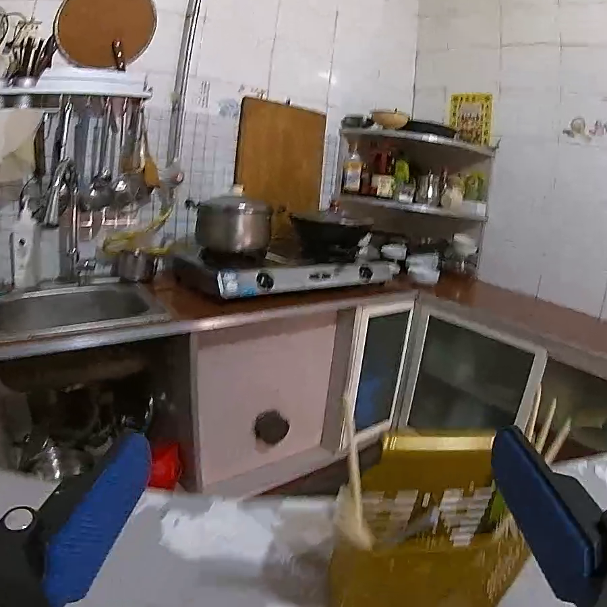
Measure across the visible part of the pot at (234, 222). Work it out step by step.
Actual size ~ 22.8 cm
Edge pixels: (197, 220), (270, 220)
Apparent size = 270 - 197 = 73 px
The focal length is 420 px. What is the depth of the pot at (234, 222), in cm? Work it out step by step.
Depth = focal length * actual size / apparent size = 420 * 22.8 / 73 = 131.2 cm
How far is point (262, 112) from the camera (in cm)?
153.4
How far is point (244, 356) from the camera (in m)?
1.19
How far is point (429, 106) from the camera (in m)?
2.02
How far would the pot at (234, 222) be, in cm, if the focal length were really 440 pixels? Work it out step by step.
Depth = focal length * actual size / apparent size = 440 * 22.8 / 73 = 137.4 cm
